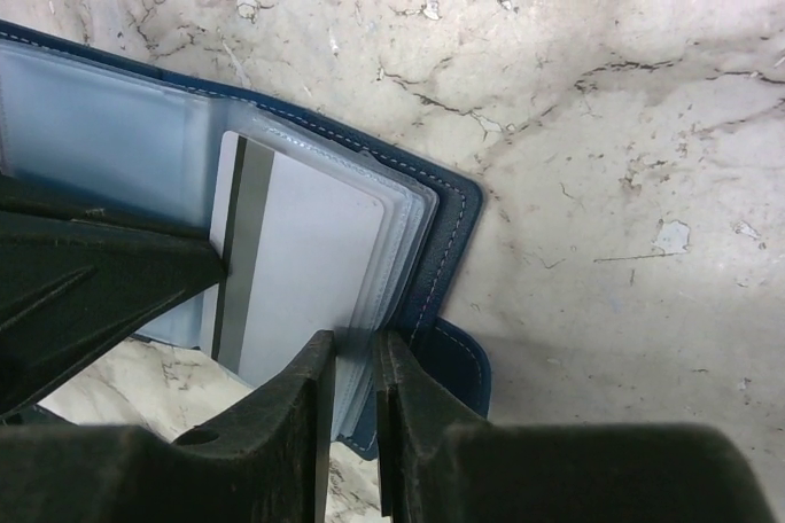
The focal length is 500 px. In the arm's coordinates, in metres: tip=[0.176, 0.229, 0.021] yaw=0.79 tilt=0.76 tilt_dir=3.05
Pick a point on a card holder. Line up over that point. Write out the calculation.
Card holder: pixel (434, 258)
Where the gripper would land: (356, 339)
Gap right in the image ≈ 0.021 m
Gap up in the image ≈ 0.027 m
Image right, in the arm's axes = (cos(yaw), sin(yaw)) = (cos(0.79), sin(0.79)) = (0.704, 0.710)
Image up, in the arm's axes = (-sin(yaw), cos(yaw)) = (-0.710, 0.704)
Move = gap right * image right + gap up * image up = 0.021 * (0.704, 0.710) + 0.027 * (-0.710, 0.704) = (-0.004, 0.034) m
New position = tip + move = (0.176, 0.229) + (-0.004, 0.034) = (0.172, 0.263) m
Length of the move = sqrt((-0.004)^2 + 0.034^2) = 0.034 m
Already lined up (within 0.02 m)? 0.034 >= 0.02, so no
